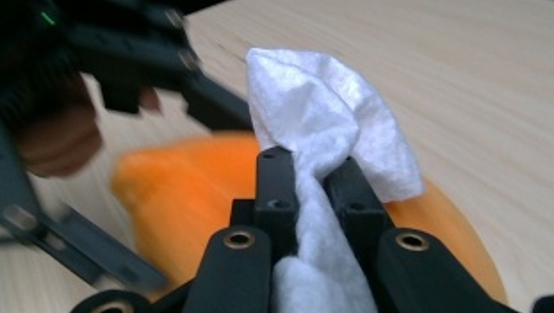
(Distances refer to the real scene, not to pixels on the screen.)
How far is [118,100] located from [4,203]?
7.0cm

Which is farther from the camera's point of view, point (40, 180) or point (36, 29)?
point (40, 180)

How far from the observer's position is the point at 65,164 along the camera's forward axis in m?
0.179

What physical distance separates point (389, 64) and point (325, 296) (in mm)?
346

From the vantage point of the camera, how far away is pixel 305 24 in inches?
18.29

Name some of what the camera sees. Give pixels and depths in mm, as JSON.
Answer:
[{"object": "white wipe", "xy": [326, 104], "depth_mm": 106}]

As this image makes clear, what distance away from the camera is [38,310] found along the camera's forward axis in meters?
0.217

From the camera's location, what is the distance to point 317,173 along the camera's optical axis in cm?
9.3

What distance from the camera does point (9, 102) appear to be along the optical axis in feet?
0.448

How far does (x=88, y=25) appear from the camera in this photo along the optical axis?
0.493 ft

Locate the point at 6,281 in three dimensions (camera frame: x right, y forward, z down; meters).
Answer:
(-0.167, 0.232, 0.077)

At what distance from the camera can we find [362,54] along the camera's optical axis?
39.8 cm

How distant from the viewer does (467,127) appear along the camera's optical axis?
0.299 metres

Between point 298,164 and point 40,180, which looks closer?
point 298,164

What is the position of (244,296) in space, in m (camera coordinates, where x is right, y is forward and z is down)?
(-0.005, 0.057, 0.020)

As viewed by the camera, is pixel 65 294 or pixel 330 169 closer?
pixel 330 169

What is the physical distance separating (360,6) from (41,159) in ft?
1.401

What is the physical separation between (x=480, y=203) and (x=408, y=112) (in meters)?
0.100
